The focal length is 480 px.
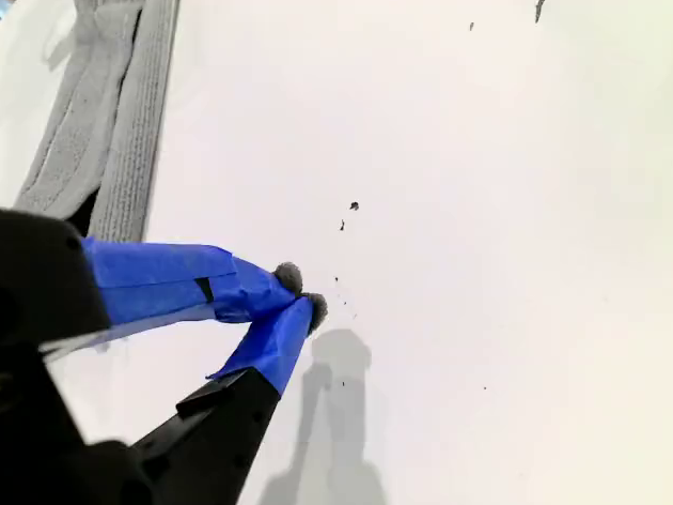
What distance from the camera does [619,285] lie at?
0.119 metres

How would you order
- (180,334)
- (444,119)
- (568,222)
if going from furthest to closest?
(180,334), (444,119), (568,222)

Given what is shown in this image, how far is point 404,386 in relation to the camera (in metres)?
0.140

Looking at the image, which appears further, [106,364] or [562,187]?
[106,364]

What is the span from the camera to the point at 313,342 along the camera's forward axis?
0.165 meters

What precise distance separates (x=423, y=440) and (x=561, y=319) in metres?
0.049

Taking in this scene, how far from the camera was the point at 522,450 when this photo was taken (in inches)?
4.63

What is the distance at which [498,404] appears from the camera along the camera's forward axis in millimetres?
124

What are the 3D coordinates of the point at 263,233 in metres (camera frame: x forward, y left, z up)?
(0.202, 0.031, 0.008)

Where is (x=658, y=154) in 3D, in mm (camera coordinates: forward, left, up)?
(124, -83, 25)

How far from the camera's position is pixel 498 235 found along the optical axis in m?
0.140

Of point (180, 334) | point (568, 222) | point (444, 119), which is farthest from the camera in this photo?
point (180, 334)

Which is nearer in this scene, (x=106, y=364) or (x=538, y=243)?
(x=538, y=243)

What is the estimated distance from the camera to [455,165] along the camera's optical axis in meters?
0.158

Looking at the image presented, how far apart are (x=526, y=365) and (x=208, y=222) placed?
15.6 cm

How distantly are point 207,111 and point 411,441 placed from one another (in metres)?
0.201

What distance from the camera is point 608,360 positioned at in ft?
0.376

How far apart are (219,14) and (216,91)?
63mm

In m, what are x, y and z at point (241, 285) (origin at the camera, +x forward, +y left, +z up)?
(0.109, 0.021, -0.007)

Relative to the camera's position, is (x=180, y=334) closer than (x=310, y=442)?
No

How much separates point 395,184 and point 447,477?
94mm

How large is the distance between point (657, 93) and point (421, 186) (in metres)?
0.070

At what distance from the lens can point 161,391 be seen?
20.4 centimetres
